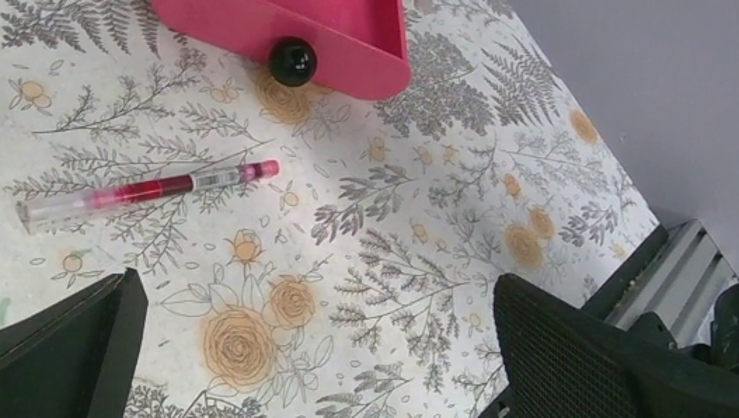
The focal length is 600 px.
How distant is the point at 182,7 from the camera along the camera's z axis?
0.342 m

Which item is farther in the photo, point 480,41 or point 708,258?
point 708,258

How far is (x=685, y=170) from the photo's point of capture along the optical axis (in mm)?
685

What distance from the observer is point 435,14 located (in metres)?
0.558

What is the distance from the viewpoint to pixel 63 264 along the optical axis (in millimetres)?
259

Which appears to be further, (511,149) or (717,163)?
(717,163)

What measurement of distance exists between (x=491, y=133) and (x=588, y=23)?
0.862ft

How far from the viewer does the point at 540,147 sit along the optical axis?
56.1 cm

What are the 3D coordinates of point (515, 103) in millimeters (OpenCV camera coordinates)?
(134, -98, 569)

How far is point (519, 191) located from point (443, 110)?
92 millimetres

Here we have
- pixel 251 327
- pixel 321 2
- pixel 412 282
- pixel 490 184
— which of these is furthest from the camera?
pixel 490 184

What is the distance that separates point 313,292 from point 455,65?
0.936ft

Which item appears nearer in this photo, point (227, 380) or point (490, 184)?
point (227, 380)

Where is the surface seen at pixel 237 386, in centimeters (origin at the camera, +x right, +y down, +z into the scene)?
(-6.3, 8.5, 28.4)

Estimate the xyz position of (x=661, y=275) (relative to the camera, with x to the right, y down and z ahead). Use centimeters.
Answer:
(27.2, 6.2, 58.6)

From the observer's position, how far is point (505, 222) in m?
0.476

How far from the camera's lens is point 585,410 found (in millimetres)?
98

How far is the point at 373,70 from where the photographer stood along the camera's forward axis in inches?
16.04

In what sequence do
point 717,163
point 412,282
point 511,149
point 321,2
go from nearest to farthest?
1. point 412,282
2. point 321,2
3. point 511,149
4. point 717,163

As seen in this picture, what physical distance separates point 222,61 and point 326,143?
0.084 m

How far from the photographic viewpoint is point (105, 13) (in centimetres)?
33.4

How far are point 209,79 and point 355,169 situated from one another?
110 mm
